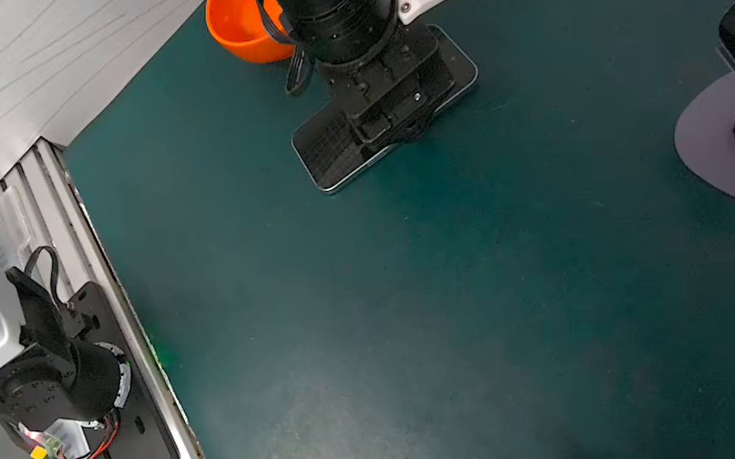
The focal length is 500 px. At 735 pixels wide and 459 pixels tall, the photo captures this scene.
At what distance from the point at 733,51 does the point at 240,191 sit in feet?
1.103

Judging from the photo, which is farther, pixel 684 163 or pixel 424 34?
pixel 684 163

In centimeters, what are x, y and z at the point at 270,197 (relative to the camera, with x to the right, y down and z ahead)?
(-8.8, -2.6, 44.1)

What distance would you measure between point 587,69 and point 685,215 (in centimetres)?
11.8

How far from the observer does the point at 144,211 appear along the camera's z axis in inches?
18.71

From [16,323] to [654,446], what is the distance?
0.385 meters

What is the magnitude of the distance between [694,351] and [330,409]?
0.218 metres

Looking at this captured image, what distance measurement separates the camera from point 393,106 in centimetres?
35.1

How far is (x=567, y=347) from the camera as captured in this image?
342 millimetres

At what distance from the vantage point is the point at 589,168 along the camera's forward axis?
0.381 meters

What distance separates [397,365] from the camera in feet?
1.186

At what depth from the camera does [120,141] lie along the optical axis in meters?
0.521

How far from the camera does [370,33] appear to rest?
1.023ft

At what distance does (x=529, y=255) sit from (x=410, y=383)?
11.3cm

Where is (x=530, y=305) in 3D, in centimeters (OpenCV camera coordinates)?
(10.2, 4.9, 35.7)

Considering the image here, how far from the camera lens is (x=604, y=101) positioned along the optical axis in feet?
1.303

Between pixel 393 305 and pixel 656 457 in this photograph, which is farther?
pixel 393 305

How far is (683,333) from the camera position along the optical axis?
0.332 metres

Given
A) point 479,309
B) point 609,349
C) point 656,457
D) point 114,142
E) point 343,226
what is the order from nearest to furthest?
point 656,457
point 609,349
point 479,309
point 343,226
point 114,142

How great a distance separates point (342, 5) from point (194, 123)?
0.887 feet

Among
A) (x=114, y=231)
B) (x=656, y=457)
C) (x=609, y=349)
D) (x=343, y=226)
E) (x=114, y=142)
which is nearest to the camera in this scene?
(x=656, y=457)

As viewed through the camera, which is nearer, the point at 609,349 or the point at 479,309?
the point at 609,349

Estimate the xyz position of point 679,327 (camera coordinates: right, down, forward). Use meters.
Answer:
(0.175, 0.056, 0.333)
